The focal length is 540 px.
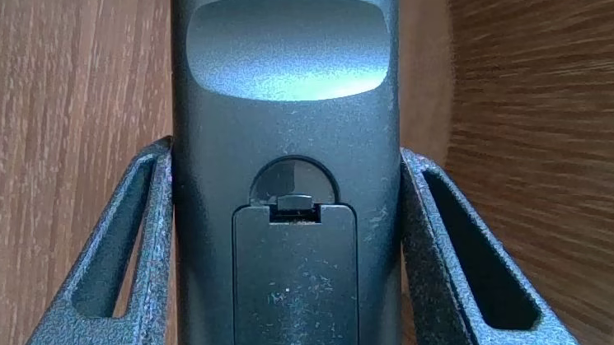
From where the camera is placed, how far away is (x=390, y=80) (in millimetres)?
107

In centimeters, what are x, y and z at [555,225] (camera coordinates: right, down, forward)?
(7.5, 1.6, 17.2)

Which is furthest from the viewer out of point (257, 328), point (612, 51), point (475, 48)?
point (475, 48)

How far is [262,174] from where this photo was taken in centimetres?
10.3

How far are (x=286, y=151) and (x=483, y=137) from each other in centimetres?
12.4

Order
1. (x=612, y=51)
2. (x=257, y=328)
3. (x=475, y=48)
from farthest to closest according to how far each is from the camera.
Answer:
(x=475, y=48) > (x=612, y=51) > (x=257, y=328)

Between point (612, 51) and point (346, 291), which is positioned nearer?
point (346, 291)

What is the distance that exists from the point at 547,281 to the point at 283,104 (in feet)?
0.364

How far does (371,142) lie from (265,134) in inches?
0.80

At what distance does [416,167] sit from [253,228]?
3.6 centimetres

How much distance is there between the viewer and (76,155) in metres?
0.196

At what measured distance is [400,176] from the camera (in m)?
0.114

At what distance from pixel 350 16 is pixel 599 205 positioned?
100mm

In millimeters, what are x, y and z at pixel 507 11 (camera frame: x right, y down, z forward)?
(68, -56, 195)

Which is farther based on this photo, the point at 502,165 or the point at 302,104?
the point at 502,165

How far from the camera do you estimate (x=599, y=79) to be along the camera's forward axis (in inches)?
6.55

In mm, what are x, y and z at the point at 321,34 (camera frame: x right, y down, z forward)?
(2, -26, 103)

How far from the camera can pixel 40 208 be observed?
19.4cm

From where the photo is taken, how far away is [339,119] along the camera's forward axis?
0.340 ft

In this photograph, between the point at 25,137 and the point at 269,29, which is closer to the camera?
the point at 269,29

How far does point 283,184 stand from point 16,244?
0.143 meters

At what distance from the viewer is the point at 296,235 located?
102 millimetres

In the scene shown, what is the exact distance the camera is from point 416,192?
0.344 ft
